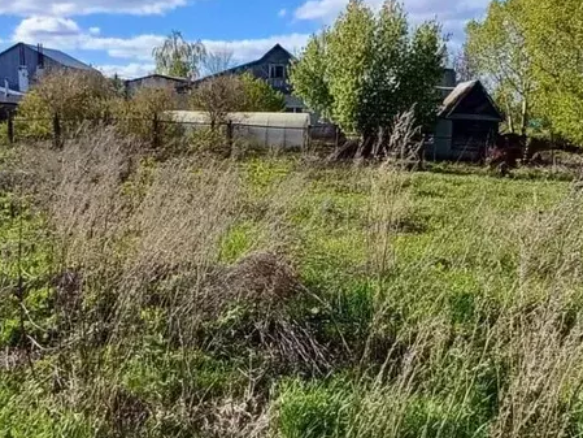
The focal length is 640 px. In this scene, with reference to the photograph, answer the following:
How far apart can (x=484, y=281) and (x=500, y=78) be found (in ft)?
104

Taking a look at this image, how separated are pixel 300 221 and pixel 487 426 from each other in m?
4.43

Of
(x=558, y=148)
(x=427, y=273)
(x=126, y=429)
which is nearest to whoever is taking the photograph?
(x=126, y=429)

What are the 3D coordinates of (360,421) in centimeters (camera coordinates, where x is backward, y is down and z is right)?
(-256, 83, 28)

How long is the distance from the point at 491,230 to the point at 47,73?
1970 cm

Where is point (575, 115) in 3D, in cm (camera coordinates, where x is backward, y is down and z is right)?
(-2366, -403, 1098)

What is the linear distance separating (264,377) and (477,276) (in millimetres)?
2203

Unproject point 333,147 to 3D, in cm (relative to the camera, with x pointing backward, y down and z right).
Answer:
(-1771, -195, 120)

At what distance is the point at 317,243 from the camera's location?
5.81m

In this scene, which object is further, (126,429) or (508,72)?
(508,72)

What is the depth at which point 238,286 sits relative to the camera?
3.99 meters

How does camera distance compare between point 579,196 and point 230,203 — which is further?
point 230,203

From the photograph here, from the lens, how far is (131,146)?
1177cm

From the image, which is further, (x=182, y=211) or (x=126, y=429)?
(x=182, y=211)

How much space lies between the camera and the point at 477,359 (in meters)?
3.36

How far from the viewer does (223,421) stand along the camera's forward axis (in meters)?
2.80

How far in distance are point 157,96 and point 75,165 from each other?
14425 millimetres

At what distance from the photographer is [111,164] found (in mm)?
5782

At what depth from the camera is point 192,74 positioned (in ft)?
165

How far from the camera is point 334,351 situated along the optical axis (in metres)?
3.76

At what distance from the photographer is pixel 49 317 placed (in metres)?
3.94

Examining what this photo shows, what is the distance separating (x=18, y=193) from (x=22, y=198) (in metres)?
1.63

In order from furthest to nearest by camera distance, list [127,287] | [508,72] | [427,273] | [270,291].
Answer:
[508,72] > [427,273] > [270,291] > [127,287]
